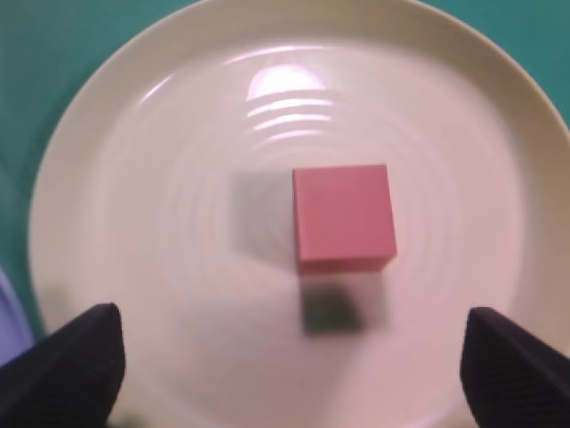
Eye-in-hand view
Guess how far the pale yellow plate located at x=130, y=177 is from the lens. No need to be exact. In this image, the depth of the pale yellow plate located at x=130, y=177 is roughly 228 millimeters.
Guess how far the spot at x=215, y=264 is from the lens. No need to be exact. In this image, the depth of the spot at x=215, y=264 is roughly 216 millimeters.
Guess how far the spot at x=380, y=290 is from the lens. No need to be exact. In this image, the depth of the spot at x=380, y=290 is roughly 210 millimeters.
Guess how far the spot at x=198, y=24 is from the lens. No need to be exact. In this image, the depth of the spot at x=198, y=24 is roughly 233 millimeters.
